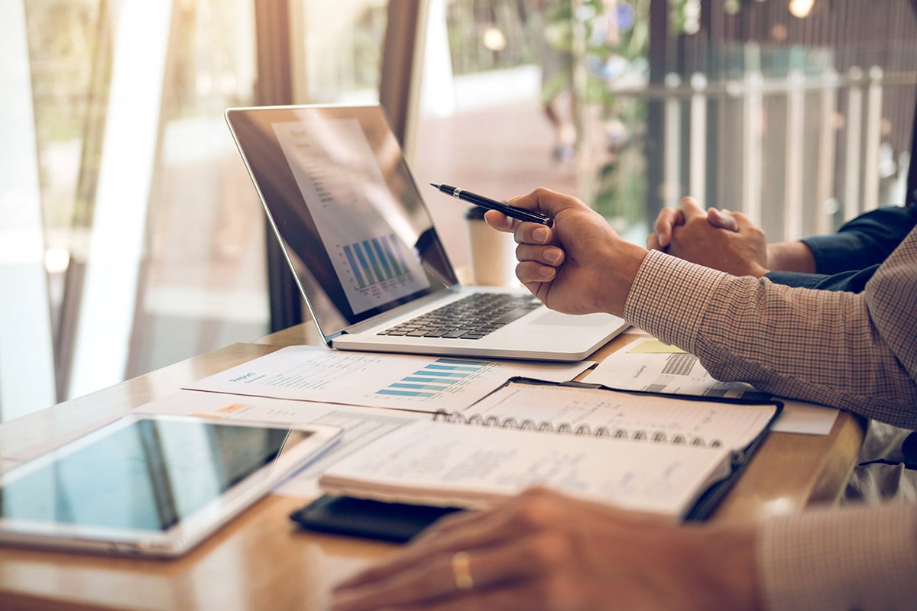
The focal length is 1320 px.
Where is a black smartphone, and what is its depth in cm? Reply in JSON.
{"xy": [367, 517], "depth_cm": 81.8}
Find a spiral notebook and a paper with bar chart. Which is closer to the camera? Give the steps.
Spiral notebook: at (565, 450), depth ≈ 86.0 cm
Paper with bar chart: at (377, 378), depth ≈ 106.7 cm
Compare the depths: 86.0 < 106.7
Closer: spiral notebook
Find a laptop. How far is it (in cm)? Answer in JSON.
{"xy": [385, 244], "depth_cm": 133.7}
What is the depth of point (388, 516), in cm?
81.8
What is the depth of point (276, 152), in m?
1.237
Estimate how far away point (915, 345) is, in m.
0.953
